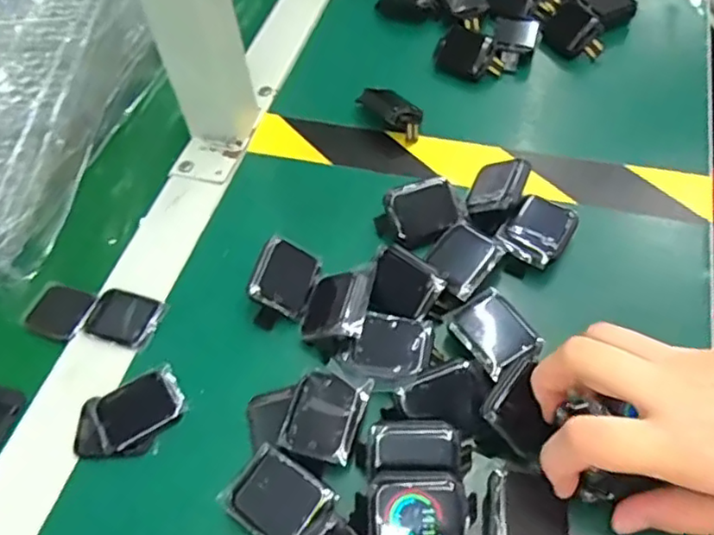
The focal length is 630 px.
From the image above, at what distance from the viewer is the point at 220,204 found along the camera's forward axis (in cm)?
41.1

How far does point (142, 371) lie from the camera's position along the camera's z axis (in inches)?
13.46

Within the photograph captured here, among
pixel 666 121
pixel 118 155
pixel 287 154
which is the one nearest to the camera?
pixel 287 154

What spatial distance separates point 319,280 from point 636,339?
17.0 cm

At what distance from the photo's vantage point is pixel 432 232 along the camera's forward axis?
0.38 metres

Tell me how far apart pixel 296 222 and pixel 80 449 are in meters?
0.17

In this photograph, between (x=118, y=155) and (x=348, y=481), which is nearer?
(x=348, y=481)

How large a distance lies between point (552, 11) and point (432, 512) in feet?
1.29

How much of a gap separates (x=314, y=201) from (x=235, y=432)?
0.511ft

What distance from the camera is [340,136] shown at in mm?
443

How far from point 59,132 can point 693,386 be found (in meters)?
0.33

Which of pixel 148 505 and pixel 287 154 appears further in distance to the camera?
pixel 287 154

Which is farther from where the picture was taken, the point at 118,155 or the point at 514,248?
the point at 118,155

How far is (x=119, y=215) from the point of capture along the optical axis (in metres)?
0.52

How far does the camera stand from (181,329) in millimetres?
358

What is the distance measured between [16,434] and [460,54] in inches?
14.60

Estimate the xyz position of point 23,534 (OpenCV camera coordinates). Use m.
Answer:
(-0.157, 0.126, 0.298)

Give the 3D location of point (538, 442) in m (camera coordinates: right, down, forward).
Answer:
(0.085, 0.082, 0.297)

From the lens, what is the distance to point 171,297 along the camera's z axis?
372 mm

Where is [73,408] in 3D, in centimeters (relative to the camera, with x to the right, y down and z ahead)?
(-14.9, 7.4, 33.3)

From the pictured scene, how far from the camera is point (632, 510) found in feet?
0.89

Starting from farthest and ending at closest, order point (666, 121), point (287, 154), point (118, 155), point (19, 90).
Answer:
1. point (666, 121)
2. point (118, 155)
3. point (287, 154)
4. point (19, 90)

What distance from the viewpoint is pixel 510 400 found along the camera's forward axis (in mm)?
302
